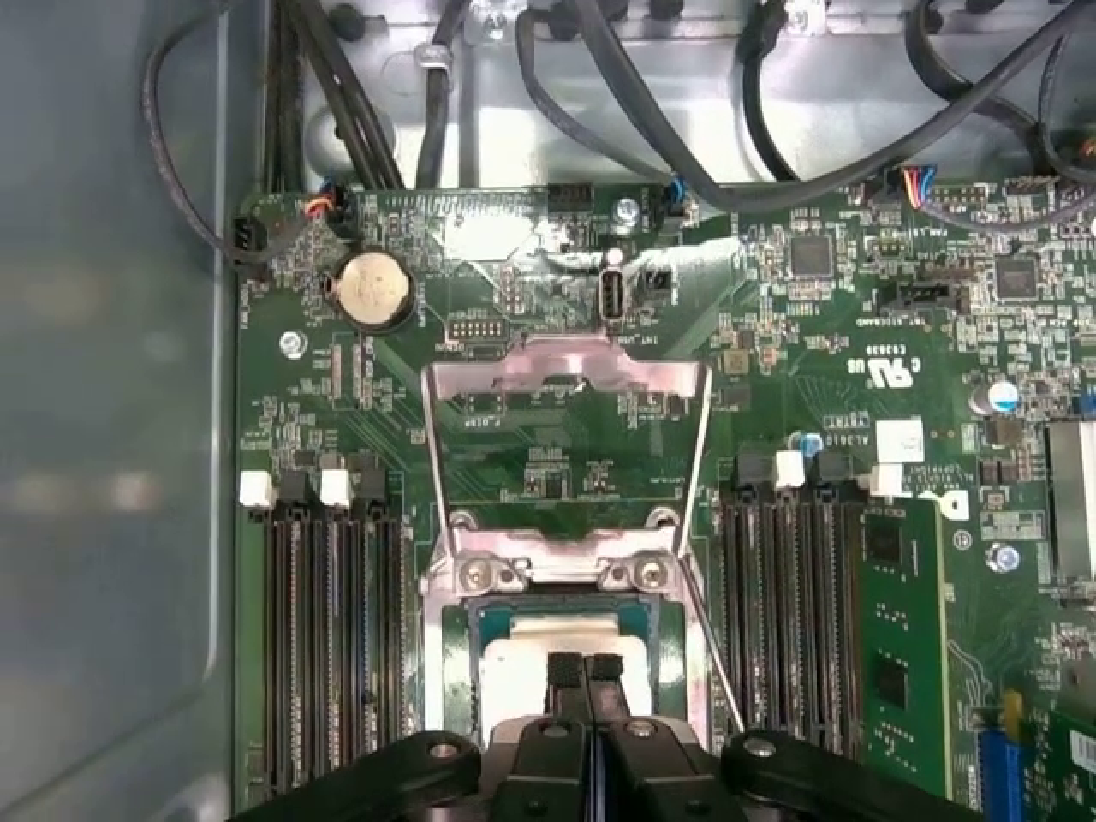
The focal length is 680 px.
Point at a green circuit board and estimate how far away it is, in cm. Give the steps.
Location: (853, 324)
Endpoints: (291, 495), (1047, 495)
Span in pixels = 1047 - 291 = 756 px
Physical span: about 20.3 cm
Depth = focal length * physical span / span in pixels = 680 * 20.3 / 756 = 18.3 cm
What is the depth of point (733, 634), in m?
0.182
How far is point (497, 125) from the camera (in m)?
0.209
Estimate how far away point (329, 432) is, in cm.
18.9
